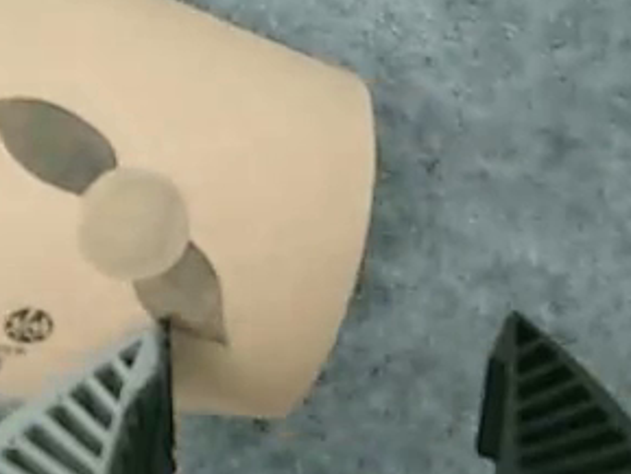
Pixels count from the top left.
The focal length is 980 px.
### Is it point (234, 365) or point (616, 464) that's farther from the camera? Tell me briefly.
The farther one is point (234, 365).

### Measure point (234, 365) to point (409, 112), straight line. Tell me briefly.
Just about 73 mm.

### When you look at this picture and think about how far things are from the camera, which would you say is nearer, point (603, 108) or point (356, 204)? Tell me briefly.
Point (356, 204).

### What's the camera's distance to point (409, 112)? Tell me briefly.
Point (409, 112) sits about 194 mm away.

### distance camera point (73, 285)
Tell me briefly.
Roughly 127 mm from the viewpoint.

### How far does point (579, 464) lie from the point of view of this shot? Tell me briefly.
It's 104 mm away.

